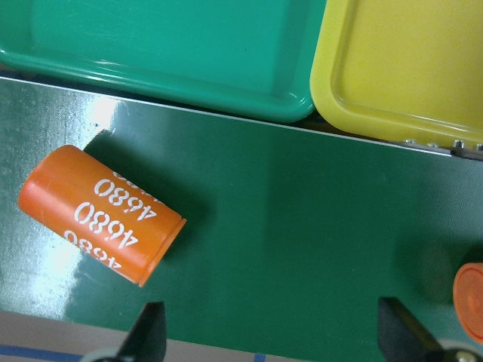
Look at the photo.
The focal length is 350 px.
forward gap from the gripper tips along the gripper's pointing direction to the orange cylinder at (83, 200):
2.8 centimetres.
TCP correction for the orange cylinder at (83, 200):
9.5 centimetres left / 4.5 centimetres up.
